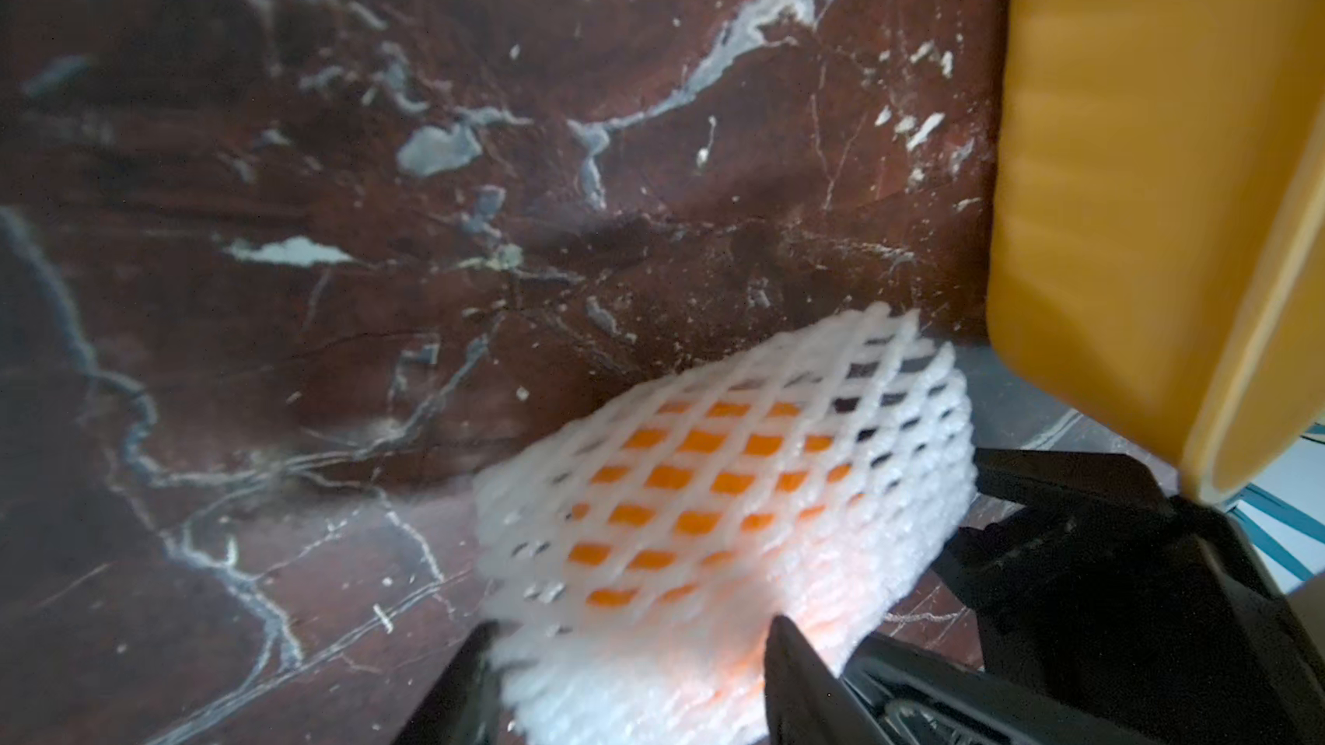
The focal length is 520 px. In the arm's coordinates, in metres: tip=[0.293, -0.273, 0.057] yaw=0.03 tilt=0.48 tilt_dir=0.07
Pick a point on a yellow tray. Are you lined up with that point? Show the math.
Yellow tray: at (1186, 281)
Where the gripper would land: (633, 639)
Gap right in the picture ≈ 0.122 m
Gap up in the picture ≈ 0.050 m
Picture right, in the arm's axes = (cos(yaw), sin(yaw)) = (cos(0.03), sin(0.03)) = (1.000, 0.030)
Picture up, in the arm's axes = (-sin(yaw), cos(yaw)) = (-0.030, 1.000)
Move = gap right × picture right + gap up × picture up = 0.122 × (1.000, 0.030) + 0.050 × (-0.030, 1.000) = (0.120, 0.054) m
Target = tip + move = (0.293, -0.273) + (0.120, 0.054) = (0.413, -0.219) m
Distance to move = √(0.120² + 0.054²) = 0.132 m
Lined up (within 0.02 m)? 0.132 ≥ 0.02, so no
